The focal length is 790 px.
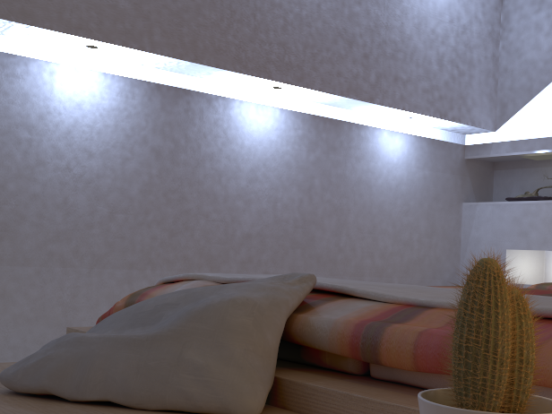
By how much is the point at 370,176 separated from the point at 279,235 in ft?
2.36

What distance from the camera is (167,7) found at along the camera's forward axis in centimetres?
334

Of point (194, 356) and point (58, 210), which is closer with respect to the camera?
point (194, 356)

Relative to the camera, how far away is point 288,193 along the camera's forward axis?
401 centimetres

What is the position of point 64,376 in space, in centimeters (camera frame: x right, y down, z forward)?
(-36, 29, 134)

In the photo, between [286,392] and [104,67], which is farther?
[104,67]

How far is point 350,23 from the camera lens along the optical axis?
399cm

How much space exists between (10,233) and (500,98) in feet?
9.67

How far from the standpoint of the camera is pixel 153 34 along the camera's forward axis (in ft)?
10.8

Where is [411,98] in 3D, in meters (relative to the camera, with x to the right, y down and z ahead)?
(0.73, -0.58, 4.27)

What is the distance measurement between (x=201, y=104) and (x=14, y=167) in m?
0.93

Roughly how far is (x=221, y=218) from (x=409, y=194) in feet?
4.31

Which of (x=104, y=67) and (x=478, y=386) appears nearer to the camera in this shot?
(x=478, y=386)

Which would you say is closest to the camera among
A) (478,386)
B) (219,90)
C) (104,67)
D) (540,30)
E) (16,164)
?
(478,386)

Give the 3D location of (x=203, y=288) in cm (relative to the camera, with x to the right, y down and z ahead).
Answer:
(-14, 16, 151)

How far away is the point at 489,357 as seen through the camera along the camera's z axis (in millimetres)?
732

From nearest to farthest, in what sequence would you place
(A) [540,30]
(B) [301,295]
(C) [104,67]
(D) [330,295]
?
(B) [301,295] → (D) [330,295] → (C) [104,67] → (A) [540,30]

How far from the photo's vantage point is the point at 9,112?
3.15m

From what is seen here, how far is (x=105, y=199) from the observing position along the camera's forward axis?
339 cm

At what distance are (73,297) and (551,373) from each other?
2.54 m

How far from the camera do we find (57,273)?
10.7 ft

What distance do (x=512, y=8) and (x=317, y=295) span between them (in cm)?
359

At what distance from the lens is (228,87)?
380cm
